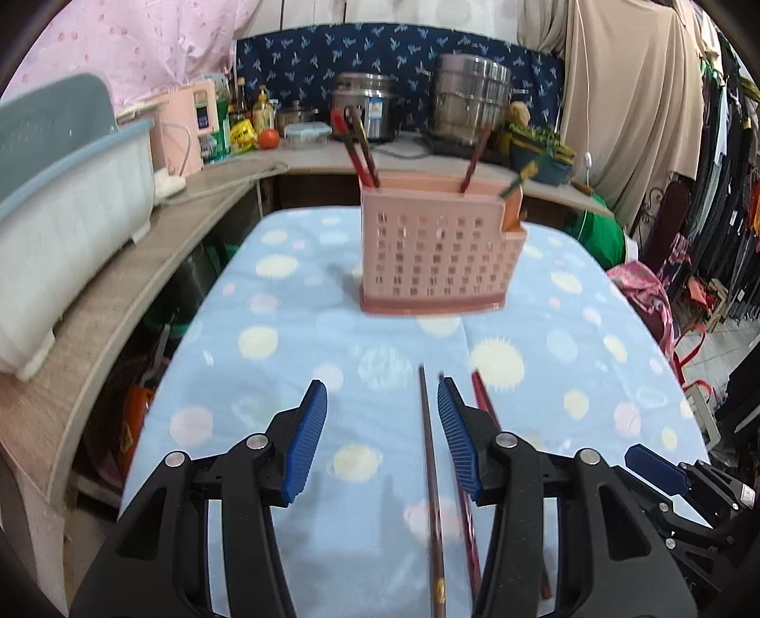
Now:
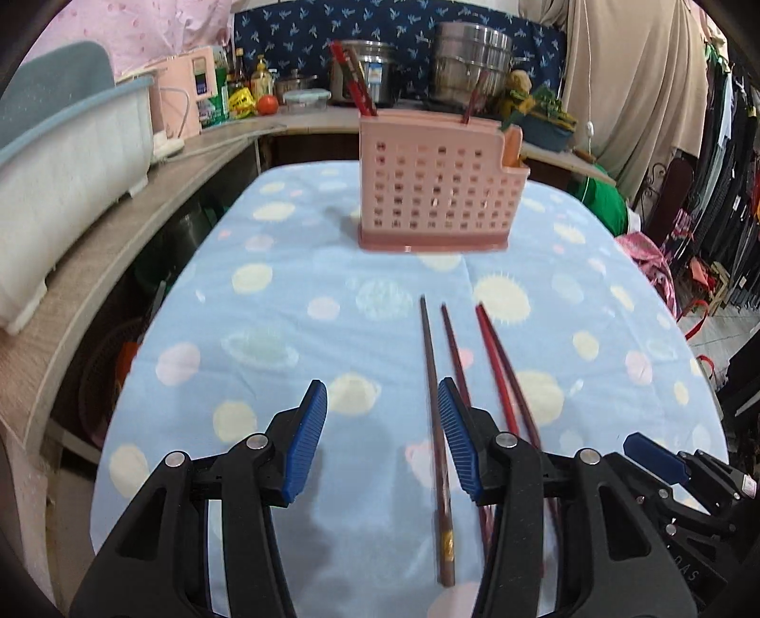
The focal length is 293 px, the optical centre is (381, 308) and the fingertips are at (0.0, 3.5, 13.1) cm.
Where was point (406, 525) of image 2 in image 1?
[403, 573]
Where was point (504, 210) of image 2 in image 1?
[502, 272]
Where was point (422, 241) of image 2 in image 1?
[421, 305]
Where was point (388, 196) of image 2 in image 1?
[389, 264]
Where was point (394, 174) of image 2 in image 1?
[396, 245]
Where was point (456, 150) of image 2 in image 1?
[456, 220]
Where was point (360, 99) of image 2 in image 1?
[362, 165]
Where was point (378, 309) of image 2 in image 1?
[380, 379]
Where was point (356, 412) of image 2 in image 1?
[360, 478]
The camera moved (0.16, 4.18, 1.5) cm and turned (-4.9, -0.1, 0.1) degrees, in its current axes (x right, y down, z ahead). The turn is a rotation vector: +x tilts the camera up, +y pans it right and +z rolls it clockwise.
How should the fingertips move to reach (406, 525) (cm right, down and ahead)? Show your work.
Match in image 1: (403, 573)
Lens distortion: too large to triangulate
Depth by eye ~ 14.1 cm
Right of the camera ~ 1.5 cm
Down from the camera ~ 13.1 cm
From the fingertips = (right, down, depth) - fingertips = (1.5, 13.1, 14.1) - (0.0, 3.5, 13.1) = (1.5, 9.6, 1.0) cm
Between the fingers? no
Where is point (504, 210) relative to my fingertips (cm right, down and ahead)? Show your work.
Match in image 1: (502, 272)
Lens distortion: too large to triangulate
Depth by eye ~ 29.7 cm
Right of the camera ~ 14.0 cm
Down from the camera ~ -11.1 cm
From the fingertips = (right, down, depth) - fingertips = (14.0, -11.1, 29.7) - (0.0, 3.5, 13.1) = (14.0, -14.6, 16.6) cm
Between the fingers? no
